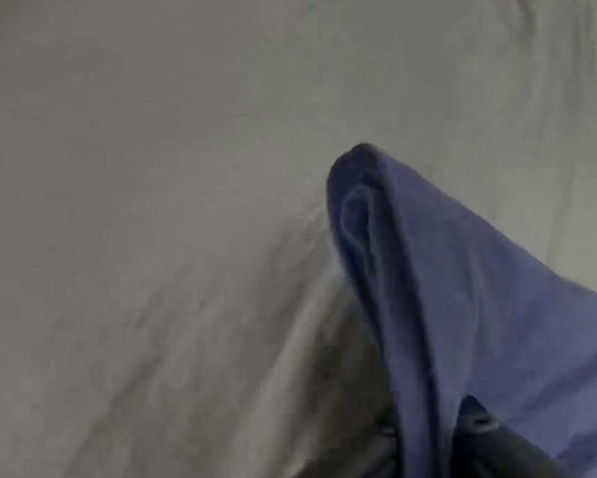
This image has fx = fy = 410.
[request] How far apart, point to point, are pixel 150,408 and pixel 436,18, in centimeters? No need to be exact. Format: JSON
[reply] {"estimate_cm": 24}
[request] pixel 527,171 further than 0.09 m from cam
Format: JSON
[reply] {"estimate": true}
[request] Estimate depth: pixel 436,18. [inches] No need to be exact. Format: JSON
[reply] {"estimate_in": 8}
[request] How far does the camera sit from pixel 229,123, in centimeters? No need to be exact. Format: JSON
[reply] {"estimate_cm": 14}
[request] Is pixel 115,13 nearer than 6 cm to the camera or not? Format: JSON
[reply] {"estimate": false}
